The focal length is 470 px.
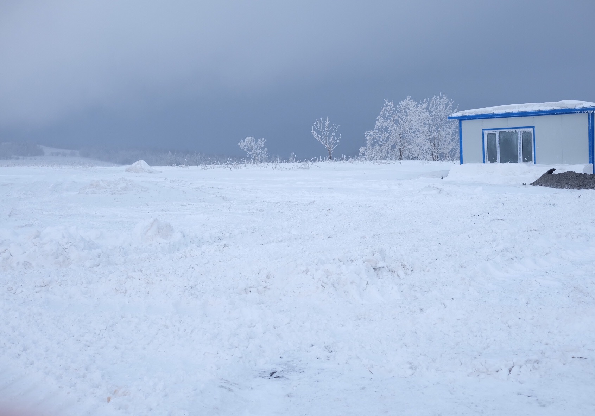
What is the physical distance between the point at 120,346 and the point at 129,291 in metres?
1.70

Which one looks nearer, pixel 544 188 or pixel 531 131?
pixel 544 188

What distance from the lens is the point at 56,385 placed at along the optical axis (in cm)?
340

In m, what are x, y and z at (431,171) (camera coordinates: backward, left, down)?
(-24.02, -6.89, -1.85)

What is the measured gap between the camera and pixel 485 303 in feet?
16.4

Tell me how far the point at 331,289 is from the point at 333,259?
2.95ft

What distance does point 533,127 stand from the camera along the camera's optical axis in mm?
19828

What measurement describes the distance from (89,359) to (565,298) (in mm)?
4756

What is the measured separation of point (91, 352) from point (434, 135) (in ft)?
160

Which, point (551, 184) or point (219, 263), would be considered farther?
point (551, 184)

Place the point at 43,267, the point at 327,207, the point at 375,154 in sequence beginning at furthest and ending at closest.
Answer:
the point at 375,154 > the point at 327,207 > the point at 43,267

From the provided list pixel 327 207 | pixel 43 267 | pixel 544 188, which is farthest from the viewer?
pixel 544 188

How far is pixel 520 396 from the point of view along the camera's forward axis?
322 centimetres

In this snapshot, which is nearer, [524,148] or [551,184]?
[551,184]

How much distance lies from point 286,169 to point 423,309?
2141cm

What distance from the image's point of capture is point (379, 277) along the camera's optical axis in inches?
237

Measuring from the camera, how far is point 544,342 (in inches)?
159

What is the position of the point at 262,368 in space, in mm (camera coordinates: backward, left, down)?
(-3844, 287, 1324)

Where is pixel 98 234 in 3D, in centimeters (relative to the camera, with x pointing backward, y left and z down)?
(-809, 344, 47)

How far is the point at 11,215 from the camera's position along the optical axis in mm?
10836

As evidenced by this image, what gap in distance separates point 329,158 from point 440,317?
36960mm

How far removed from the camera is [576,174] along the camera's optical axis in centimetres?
1659

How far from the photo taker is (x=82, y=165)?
29.1 m
